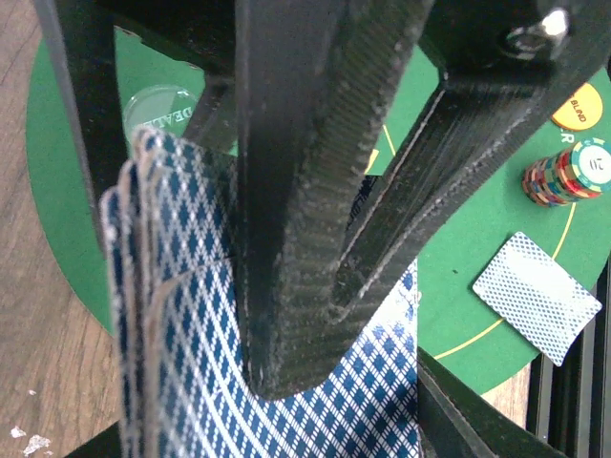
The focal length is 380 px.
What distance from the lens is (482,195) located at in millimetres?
299

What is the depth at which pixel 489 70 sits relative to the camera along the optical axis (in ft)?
0.200

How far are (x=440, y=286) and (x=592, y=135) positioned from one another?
0.194 m

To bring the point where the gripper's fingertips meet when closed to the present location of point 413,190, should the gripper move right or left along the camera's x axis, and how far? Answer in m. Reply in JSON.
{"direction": "right", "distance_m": 0.017}

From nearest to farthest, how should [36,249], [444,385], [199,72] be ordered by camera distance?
1. [444,385]
2. [36,249]
3. [199,72]

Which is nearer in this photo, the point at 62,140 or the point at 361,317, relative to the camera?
the point at 361,317

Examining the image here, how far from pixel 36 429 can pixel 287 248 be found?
297mm

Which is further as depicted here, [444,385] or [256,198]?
[444,385]

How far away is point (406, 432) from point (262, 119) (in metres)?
0.071

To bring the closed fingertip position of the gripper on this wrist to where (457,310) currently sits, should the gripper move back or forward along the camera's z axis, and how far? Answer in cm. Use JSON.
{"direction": "forward", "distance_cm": 18.4}

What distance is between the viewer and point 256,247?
46mm

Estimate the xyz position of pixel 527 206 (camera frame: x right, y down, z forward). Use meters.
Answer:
(0.176, -0.021, 0.300)

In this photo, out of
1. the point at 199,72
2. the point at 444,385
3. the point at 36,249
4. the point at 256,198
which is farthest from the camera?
the point at 199,72

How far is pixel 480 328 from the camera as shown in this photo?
27.8 centimetres

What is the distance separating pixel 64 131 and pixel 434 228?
31.3cm

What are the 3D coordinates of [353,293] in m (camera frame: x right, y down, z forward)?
(0.007, 0.010, 0.059)

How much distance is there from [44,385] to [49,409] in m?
0.016

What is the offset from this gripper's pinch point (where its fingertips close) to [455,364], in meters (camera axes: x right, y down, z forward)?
(0.106, 0.062, 0.176)

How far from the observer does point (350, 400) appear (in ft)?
0.239

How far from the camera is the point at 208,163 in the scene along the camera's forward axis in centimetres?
5.0

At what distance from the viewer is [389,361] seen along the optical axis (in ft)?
0.251

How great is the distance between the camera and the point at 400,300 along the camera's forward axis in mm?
77

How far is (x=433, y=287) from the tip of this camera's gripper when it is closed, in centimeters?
20.8

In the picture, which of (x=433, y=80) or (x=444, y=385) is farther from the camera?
(x=433, y=80)

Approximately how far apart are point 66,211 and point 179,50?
0.738 feet

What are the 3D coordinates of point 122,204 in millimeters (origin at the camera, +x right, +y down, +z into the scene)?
(-22, -3, 45)

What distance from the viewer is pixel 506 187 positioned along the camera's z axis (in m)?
0.302
